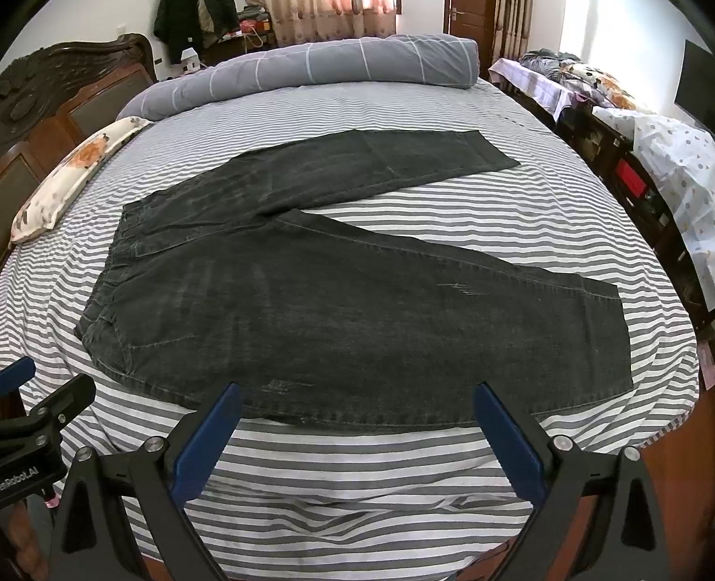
Find the distance between the surface at (361, 411) and the camera. Give it in inches.
9.2
Camera-to-surface at (278, 480) range? Give it in inches.
8.0
How far off is the surface at (142, 149) from whoever took this picture? Give it in inches.
25.1
how far apart the surface at (281, 288) and the surface at (578, 241)
Give it in inches.
16.9
Tell me the distance between the camera and the surface at (260, 522). Give it in inches.
7.0
What is the distance between the surface at (278, 480) and the surface at (260, 522), measured point to point? Give it in inches.
1.9
I need the actual distance from the surface at (247, 466) to the surface at (142, 149), not the on-screen one. Give it in inches.
37.1
depth from camera for the surface at (247, 466)
Give it in inches.
8.2
